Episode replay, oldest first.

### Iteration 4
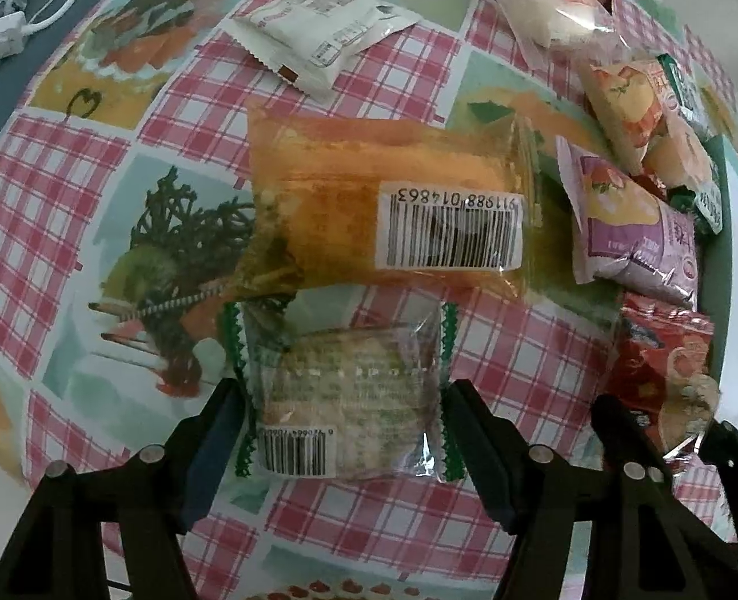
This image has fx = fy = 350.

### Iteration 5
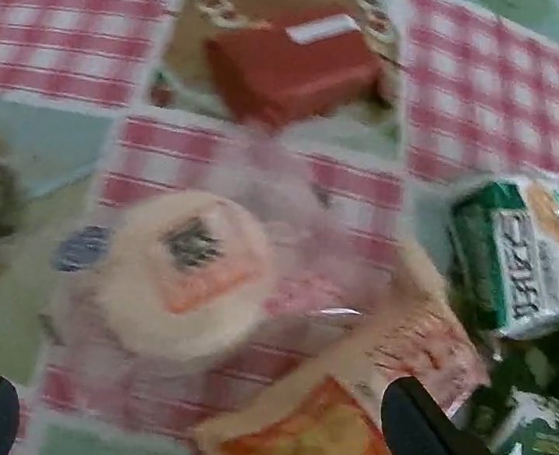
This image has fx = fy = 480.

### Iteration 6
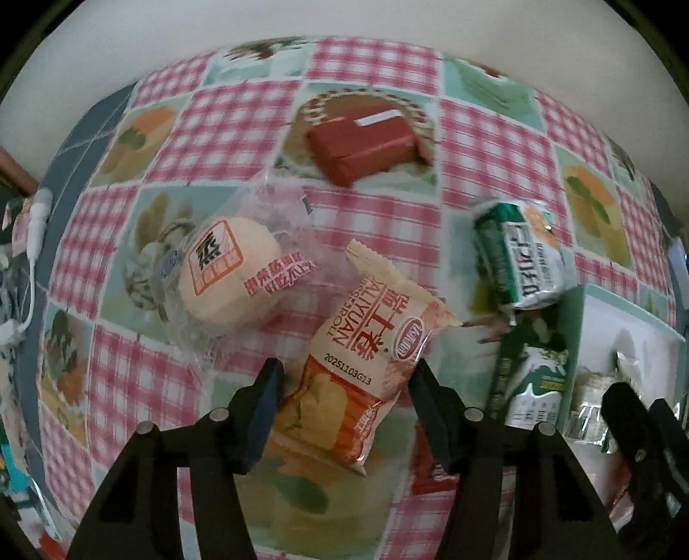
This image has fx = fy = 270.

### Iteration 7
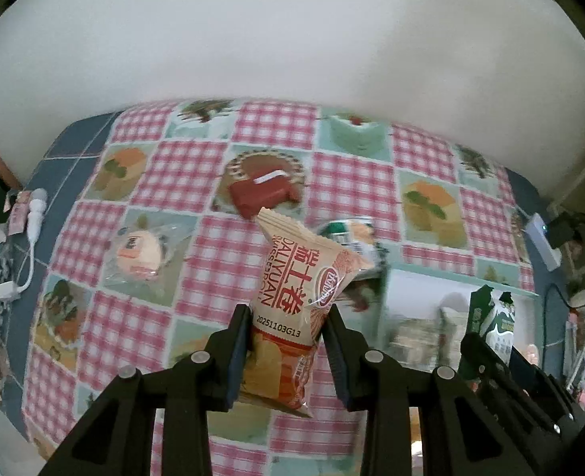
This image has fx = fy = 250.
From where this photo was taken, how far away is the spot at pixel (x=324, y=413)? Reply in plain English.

The depth is 19.4 cm.

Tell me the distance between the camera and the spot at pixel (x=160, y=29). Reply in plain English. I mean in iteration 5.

Its depth is about 21.2 cm.

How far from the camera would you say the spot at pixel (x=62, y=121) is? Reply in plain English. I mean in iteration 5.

That's 18.7 cm.

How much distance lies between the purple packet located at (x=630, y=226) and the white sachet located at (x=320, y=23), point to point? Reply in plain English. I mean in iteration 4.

Close to 15.5 cm.

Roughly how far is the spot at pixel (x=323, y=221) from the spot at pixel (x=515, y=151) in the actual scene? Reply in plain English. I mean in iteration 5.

Best guess: 11.7 cm.

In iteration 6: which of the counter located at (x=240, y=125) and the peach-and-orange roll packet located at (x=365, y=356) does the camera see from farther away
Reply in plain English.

The more distant is the counter.

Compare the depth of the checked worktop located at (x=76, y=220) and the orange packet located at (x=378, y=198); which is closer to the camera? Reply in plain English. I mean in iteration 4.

The orange packet sits closer.

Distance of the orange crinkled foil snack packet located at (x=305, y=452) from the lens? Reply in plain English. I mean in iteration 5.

Estimated at 13.0 cm.

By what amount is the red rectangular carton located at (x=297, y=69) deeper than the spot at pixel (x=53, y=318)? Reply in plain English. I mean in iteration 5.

2.6 cm farther.

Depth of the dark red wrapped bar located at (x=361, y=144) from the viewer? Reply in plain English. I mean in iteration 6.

The depth is 14.0 cm.

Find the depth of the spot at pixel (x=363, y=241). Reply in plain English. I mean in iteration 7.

Estimated at 25.3 cm.

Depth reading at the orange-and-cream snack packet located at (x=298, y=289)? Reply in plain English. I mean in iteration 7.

The camera is 10.2 cm from the orange-and-cream snack packet located at (x=298, y=289).

